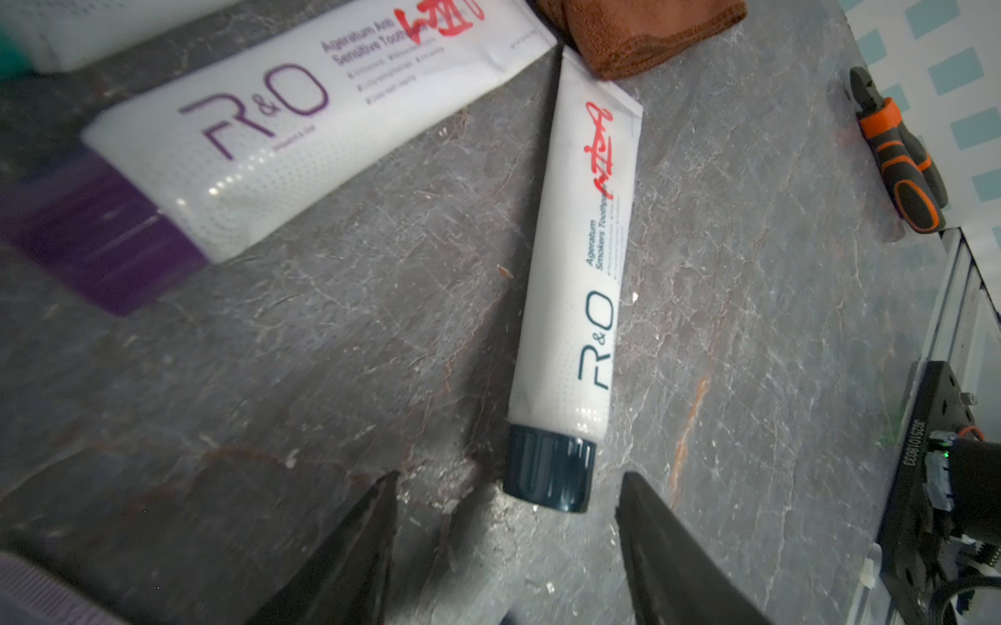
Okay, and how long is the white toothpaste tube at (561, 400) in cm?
16.5 cm.

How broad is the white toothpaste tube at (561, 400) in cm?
3.4 cm.

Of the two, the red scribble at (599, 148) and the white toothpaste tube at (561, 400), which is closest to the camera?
The white toothpaste tube.

